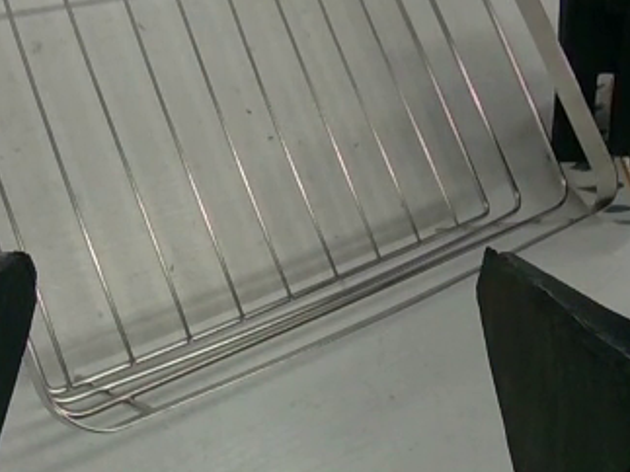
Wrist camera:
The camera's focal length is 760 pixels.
How far is the spot at pixel 155,39 from where the picture was taken?
[a] 419 millimetres [b] 807 millimetres
a
Find the distance between the spot at pixel 387,389 and the camera.
[a] 439 millimetres [b] 225 millimetres
a
What depth would a depth sensor at the camera report for the spot at pixel 398,45?
[a] 1860 millimetres [b] 963 millimetres [c] 258 millimetres [d] 499 millimetres
d
From the camera's point of view, which is nearer: the spot at pixel 129,30 or the spot at pixel 595,262?
[a] the spot at pixel 595,262 [b] the spot at pixel 129,30
b
Guess how far the spot at pixel 293,71 is from the lens.
[a] 958 millimetres [b] 661 millimetres [c] 457 millimetres [d] 315 millimetres
c
